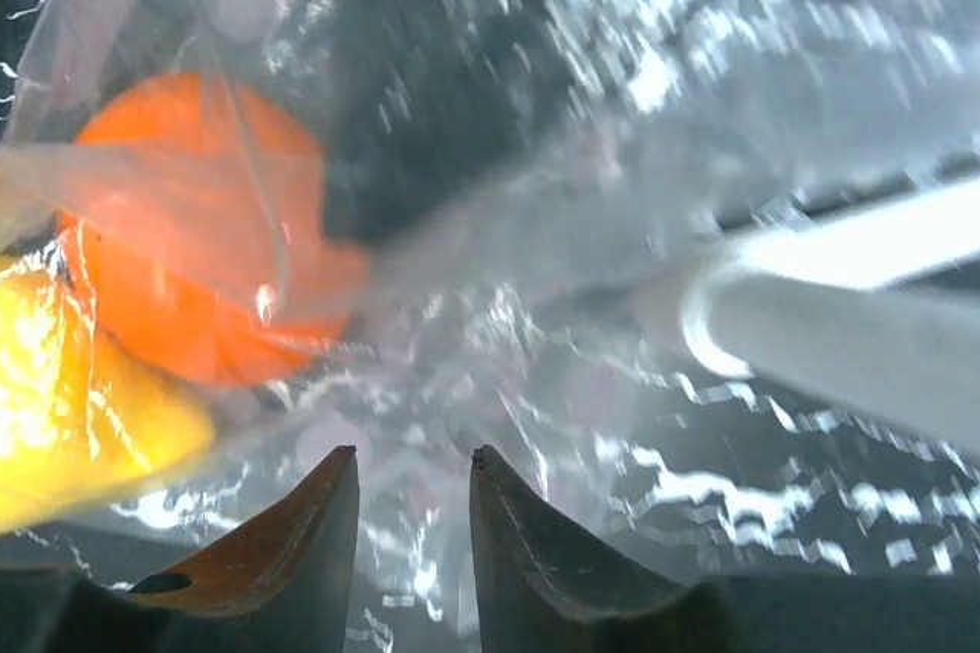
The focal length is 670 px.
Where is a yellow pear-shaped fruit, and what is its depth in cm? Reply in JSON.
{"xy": [16, 419], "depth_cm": 16.7}
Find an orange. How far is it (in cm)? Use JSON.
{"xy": [187, 328], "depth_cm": 18.8}
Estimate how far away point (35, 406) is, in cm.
16.8
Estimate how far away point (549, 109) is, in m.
0.211
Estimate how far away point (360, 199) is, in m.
0.212
